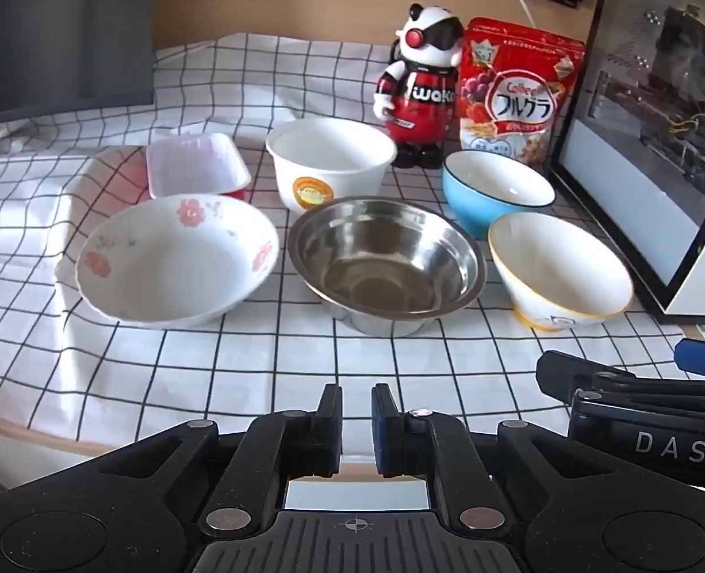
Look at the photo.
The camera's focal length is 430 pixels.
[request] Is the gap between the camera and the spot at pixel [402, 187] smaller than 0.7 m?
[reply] Yes.
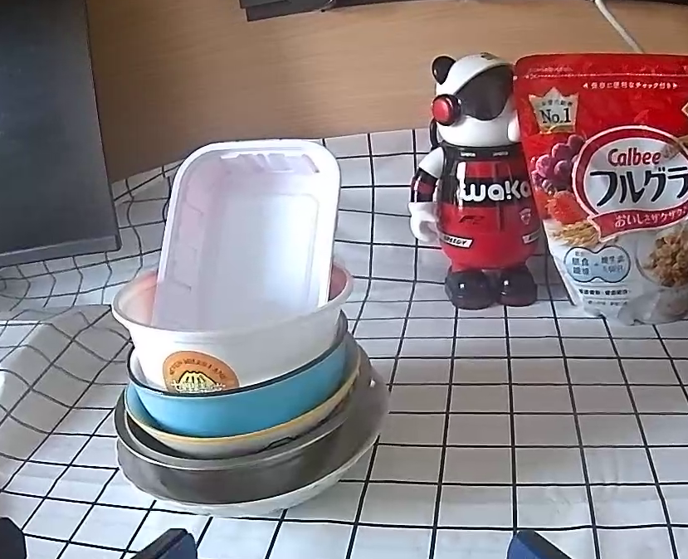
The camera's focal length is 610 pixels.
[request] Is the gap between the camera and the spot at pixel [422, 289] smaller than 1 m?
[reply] Yes.
